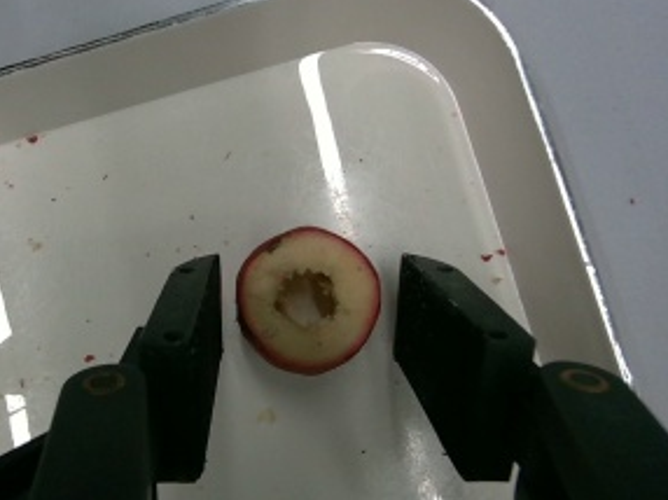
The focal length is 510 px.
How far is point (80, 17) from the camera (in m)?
0.131
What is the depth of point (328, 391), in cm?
11.4
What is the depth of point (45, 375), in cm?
11.9
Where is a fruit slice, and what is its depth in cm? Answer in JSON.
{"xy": [309, 279], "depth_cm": 10.2}
